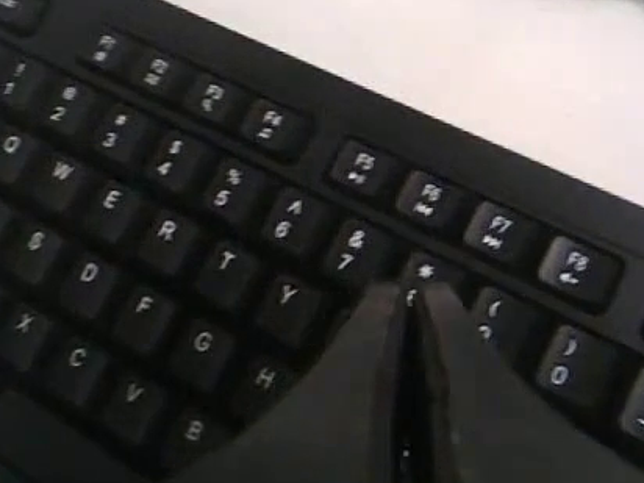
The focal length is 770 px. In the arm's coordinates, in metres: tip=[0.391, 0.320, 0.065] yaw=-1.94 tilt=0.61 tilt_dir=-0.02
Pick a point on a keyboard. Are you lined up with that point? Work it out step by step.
Keyboard: pixel (152, 208)
Going straight down, the gripper lands at: (459, 364)
Error right in the image ~ -0.083 m
Error up in the image ~ 0.038 m
Image right, in the arm's axes = (cos(yaw), sin(yaw)) = (cos(-1.94), sin(-1.94)) = (-0.361, -0.933)
Image up, in the arm's axes = (-sin(yaw), cos(yaw)) = (0.933, -0.361)
Move = error right * image right + error up * image up = -0.083 * (-0.361, -0.933) + 0.038 * (0.933, -0.361) = (0.065, 0.064) m
Goal = tip + move = (0.391, 0.320) + (0.065, 0.064) = (0.456, 0.384) m
Length of the move = sqrt(0.065**2 + 0.064**2) = 0.091 m
Lined up (within 0.02 m)? 0.091 >= 0.02, so no
